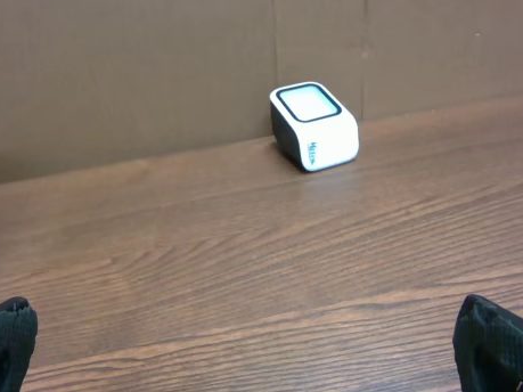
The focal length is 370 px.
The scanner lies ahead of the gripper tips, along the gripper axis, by 40.3 cm.
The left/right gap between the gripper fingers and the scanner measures 10.8 cm to the right.
